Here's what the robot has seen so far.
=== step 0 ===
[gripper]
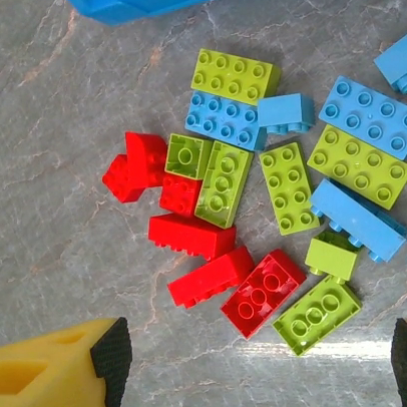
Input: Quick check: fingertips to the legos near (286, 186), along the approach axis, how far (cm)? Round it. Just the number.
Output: 19
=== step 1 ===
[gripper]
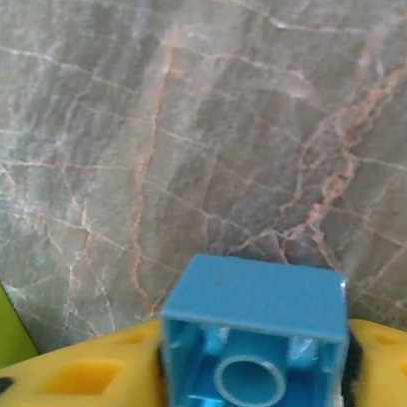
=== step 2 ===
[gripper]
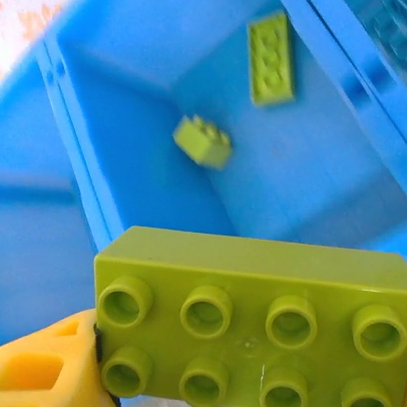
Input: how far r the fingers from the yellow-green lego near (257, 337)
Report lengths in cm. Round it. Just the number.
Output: 2
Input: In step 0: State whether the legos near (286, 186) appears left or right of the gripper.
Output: right
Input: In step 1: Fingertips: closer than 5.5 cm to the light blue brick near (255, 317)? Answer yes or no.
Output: yes
